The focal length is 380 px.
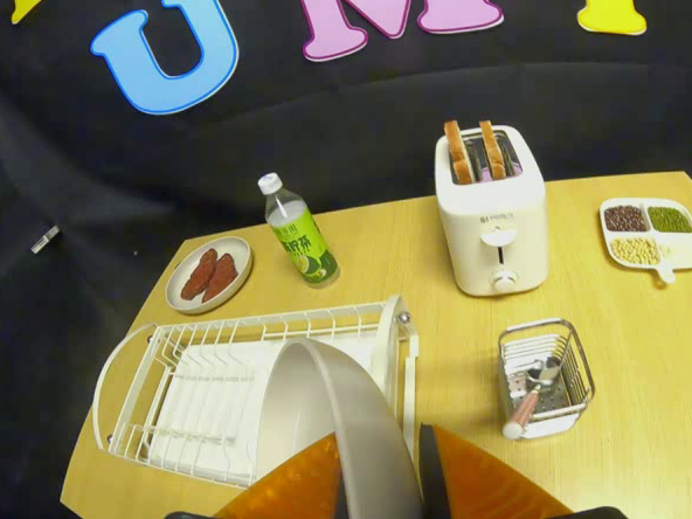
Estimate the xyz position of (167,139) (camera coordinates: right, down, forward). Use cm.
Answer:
(-37.5, -28.4, 69.8)

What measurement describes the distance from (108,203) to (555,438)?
40.55 inches

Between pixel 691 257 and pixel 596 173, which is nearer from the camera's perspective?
pixel 691 257

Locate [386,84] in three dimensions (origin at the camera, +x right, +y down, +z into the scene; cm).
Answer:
(6.0, -34.9, 59.9)

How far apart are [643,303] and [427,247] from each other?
332 mm

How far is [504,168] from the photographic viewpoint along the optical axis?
0.41m

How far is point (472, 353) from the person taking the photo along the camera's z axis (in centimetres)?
40.6

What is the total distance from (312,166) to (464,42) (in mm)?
392

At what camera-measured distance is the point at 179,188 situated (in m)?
0.79

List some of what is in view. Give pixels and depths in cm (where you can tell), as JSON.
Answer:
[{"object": "plate", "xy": [339, 426]}, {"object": "dish rack", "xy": [164, 391], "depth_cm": 51.2}]

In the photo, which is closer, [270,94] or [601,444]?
[601,444]

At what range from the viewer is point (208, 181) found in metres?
0.77

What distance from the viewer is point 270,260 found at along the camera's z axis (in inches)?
27.65

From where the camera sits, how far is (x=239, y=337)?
0.55m

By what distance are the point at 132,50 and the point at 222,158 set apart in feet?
1.12

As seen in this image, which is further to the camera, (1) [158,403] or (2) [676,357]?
(1) [158,403]

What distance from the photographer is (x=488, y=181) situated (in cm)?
39.6

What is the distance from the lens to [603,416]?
283 millimetres
